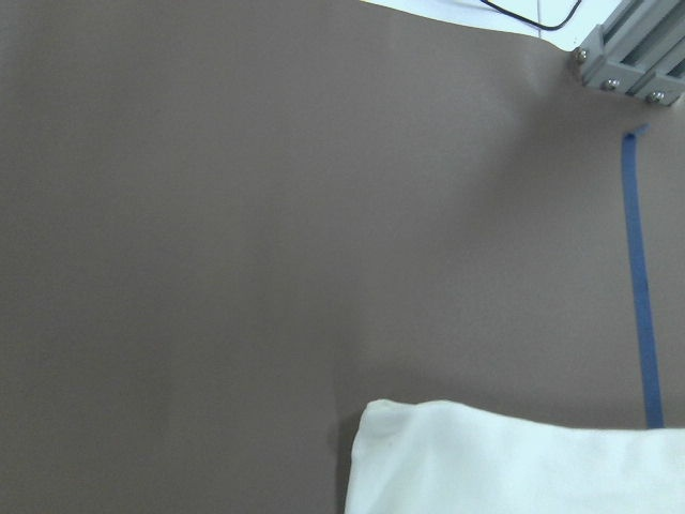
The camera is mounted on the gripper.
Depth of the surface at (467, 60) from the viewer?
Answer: 31.4 centimetres
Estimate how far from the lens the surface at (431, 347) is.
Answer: 24.3 centimetres
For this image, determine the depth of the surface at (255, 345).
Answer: 22.8 centimetres
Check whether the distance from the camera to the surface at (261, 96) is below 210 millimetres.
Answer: no
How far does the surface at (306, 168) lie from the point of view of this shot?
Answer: 26.6 centimetres
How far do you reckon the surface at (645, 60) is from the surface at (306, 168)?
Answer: 21.7 centimetres
